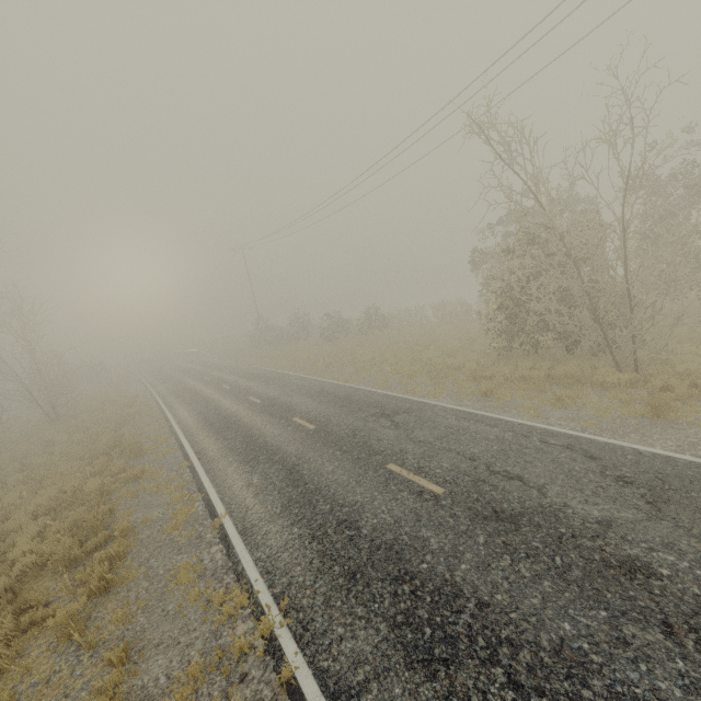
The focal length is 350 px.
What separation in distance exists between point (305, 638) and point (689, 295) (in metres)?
21.2

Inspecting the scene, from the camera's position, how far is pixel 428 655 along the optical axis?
4164 millimetres

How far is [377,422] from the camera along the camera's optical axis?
36.8ft

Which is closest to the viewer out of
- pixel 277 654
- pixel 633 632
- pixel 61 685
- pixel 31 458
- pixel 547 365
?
pixel 633 632

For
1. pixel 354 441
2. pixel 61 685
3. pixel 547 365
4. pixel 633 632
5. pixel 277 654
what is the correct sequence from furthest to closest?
pixel 547 365 > pixel 354 441 > pixel 61 685 > pixel 277 654 > pixel 633 632

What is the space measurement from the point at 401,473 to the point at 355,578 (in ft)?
9.22

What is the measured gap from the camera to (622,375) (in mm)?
9711

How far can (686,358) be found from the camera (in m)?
10.5

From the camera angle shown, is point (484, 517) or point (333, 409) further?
point (333, 409)

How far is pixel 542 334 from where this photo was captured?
1355 cm

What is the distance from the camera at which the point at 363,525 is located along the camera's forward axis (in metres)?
6.63

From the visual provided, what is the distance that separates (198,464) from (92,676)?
6.53m

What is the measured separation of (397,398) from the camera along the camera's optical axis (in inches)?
522

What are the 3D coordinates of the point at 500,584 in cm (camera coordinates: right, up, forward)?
(204, -319, 479)

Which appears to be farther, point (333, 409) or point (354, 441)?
point (333, 409)

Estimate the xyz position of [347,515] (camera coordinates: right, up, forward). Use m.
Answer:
(-0.05, -3.30, 7.02)

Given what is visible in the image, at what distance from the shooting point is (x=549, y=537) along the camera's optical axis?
5.34 meters

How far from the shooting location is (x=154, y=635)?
18.5 feet

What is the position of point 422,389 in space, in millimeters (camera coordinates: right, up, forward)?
(2886, -1564, 14102)

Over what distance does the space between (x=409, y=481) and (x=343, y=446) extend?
285cm

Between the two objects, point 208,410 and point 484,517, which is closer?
point 484,517
